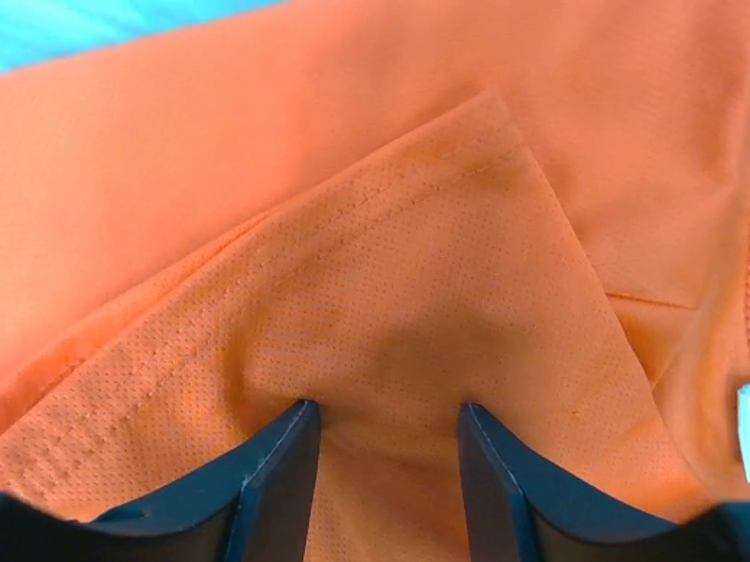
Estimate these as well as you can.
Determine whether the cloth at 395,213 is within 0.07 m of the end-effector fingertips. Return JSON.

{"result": true}

